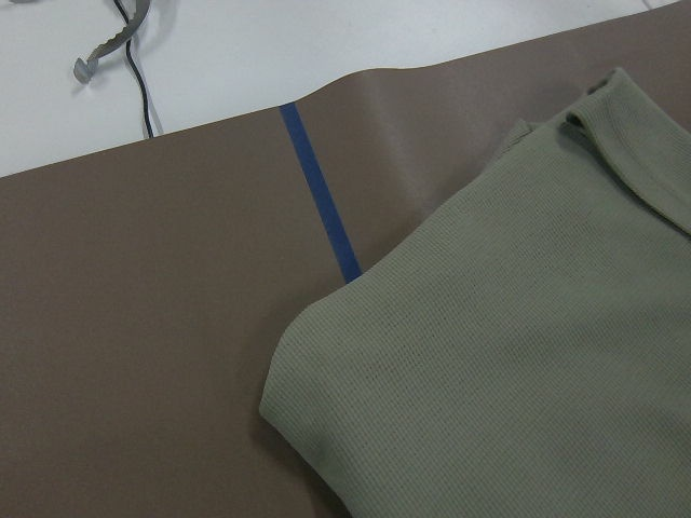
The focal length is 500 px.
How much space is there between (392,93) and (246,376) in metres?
0.198

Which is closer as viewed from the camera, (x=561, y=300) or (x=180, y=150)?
(x=561, y=300)

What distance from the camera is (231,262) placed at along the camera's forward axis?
0.276 meters

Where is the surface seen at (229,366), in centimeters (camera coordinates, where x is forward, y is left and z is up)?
(25.3, 5.9, -5.3)

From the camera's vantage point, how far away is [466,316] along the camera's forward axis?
0.264 metres

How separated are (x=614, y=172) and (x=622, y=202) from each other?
0.065 ft

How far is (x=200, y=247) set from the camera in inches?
10.97

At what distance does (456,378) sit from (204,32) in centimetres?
40.8

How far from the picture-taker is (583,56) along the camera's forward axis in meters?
0.345

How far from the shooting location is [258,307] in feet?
0.873

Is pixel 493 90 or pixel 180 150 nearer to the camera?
pixel 180 150

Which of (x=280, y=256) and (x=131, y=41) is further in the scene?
(x=131, y=41)

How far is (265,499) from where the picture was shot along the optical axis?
230mm

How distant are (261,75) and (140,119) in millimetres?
115

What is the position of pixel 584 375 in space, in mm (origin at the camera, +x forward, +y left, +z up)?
(255, -121, -57)

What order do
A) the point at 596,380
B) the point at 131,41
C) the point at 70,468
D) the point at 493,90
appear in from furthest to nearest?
the point at 131,41
the point at 493,90
the point at 596,380
the point at 70,468

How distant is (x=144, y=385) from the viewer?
24.9 centimetres

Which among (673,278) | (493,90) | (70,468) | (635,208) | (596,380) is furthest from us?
(493,90)

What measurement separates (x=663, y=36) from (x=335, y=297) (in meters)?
0.307

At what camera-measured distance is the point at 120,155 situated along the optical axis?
0.301 m

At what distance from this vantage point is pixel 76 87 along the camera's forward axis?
447 millimetres

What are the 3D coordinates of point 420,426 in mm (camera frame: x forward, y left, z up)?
(241, -36, -79)

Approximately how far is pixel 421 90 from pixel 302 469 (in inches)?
9.40
